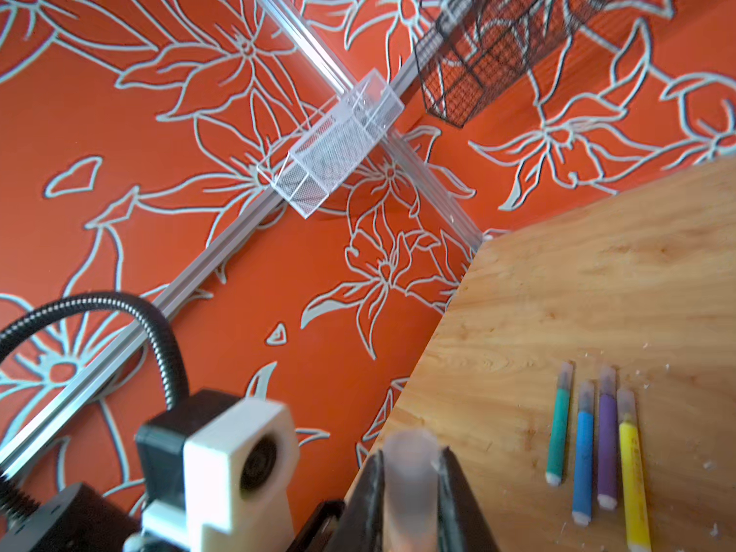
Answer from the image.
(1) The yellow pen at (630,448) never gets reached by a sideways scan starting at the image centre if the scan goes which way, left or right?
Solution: Left.
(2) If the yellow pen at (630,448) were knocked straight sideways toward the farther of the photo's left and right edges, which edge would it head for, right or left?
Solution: Left.
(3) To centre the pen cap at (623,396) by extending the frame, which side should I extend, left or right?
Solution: Right.
